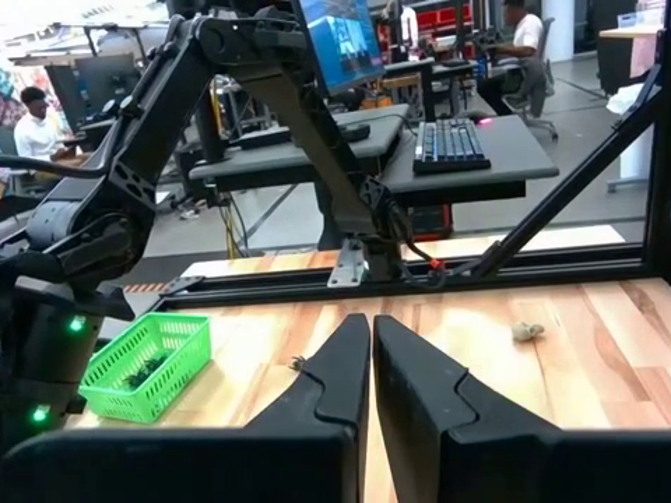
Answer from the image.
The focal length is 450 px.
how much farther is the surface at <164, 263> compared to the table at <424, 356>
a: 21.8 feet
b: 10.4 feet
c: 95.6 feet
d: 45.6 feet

b

